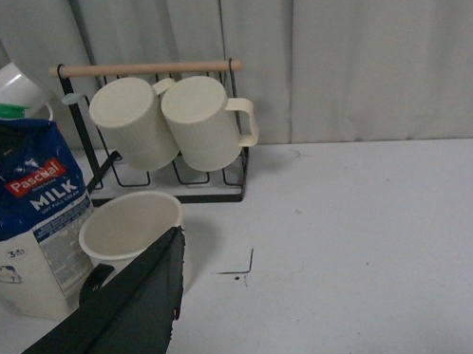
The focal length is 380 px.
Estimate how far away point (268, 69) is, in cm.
54.4
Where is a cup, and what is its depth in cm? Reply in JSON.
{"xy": [123, 108], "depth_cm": 41.4}
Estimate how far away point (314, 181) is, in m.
0.543
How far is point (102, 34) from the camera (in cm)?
51.6
